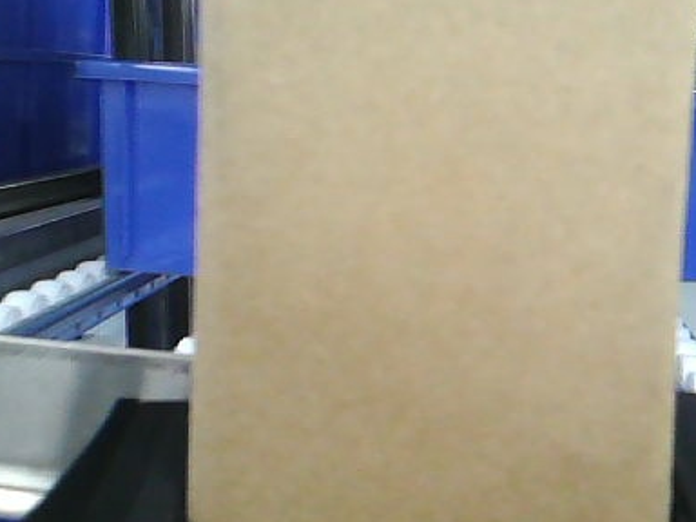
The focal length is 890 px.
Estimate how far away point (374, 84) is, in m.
0.08
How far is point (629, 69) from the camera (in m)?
0.08
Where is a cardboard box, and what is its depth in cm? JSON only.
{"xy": [443, 220], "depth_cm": 8.3}
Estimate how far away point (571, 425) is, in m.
0.09
